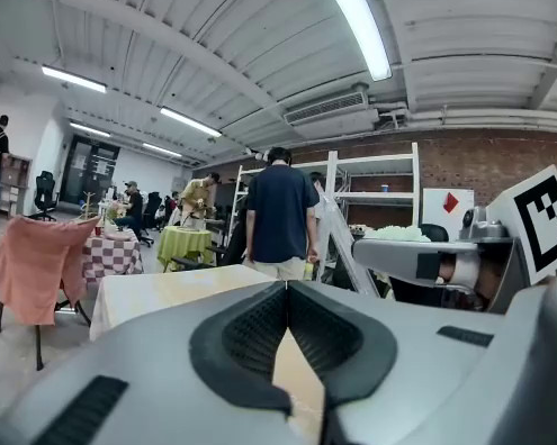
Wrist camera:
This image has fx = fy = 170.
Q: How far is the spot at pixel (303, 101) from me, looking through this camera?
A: 2.26 m from the camera.
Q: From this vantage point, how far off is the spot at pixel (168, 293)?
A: I'd say 0.44 m.
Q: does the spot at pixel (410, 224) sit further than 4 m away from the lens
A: No
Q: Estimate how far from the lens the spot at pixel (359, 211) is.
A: It's roughly 2.33 m from the lens.
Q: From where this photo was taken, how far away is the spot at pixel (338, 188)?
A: The depth is 2.53 m.
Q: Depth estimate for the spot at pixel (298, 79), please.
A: Roughly 1.79 m.
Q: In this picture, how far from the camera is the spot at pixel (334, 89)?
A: Estimated at 1.86 m.
